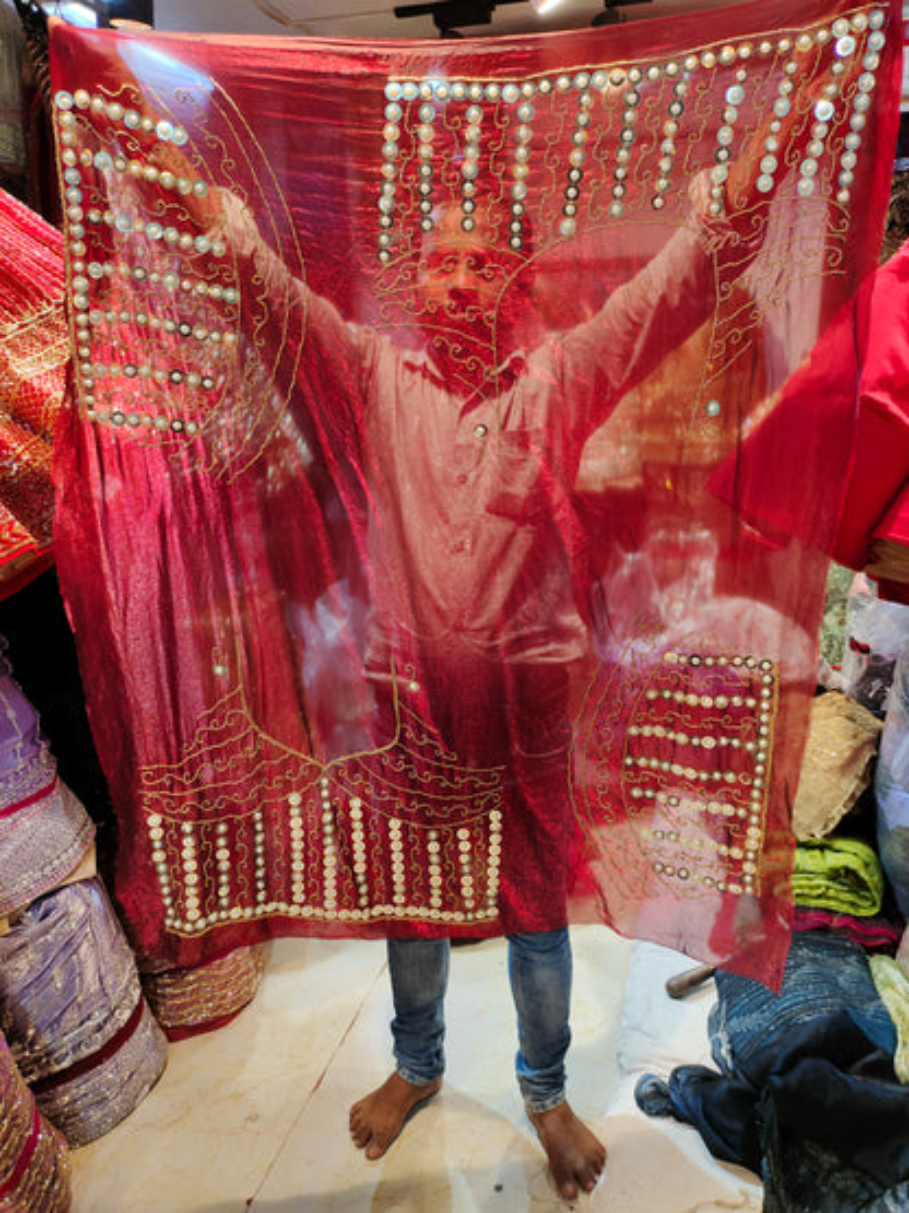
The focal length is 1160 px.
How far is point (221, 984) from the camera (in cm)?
294.5
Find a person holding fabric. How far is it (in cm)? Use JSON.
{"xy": [422, 501], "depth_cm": 200.7}
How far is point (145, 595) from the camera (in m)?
2.026
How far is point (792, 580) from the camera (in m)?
1.956
